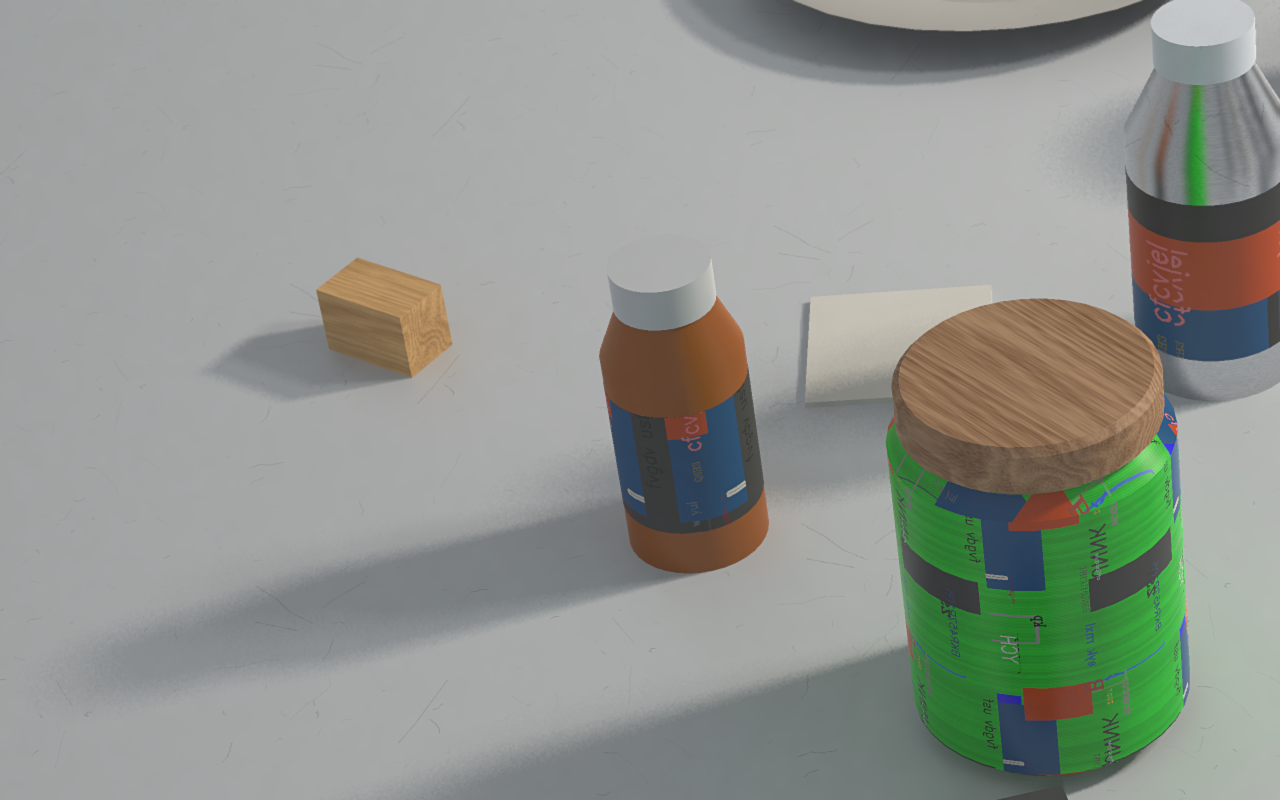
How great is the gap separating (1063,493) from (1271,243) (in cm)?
19.0

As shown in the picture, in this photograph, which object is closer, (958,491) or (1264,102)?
(958,491)

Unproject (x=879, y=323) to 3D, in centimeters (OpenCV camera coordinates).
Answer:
(7.7, -2.5, 113.0)

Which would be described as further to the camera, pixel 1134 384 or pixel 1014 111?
pixel 1014 111

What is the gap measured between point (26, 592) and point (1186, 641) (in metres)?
0.357

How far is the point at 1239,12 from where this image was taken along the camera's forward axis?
1.028m

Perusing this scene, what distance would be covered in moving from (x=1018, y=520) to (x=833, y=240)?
298 millimetres

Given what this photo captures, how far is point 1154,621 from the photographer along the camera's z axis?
92.5 centimetres

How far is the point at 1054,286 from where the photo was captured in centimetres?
113.8

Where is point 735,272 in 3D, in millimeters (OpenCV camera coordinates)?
(32, -42, 1169)

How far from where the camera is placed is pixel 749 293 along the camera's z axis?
1158 mm

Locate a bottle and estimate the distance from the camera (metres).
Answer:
(1206, 204), 1.036 metres

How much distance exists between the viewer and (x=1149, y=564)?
2.998ft

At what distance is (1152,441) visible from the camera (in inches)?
35.66

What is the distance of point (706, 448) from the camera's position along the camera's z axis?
3.333 feet

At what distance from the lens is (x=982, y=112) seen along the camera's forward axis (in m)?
1.231

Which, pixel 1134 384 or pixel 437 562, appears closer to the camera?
pixel 1134 384

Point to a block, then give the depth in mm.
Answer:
[384,317], 1134 mm
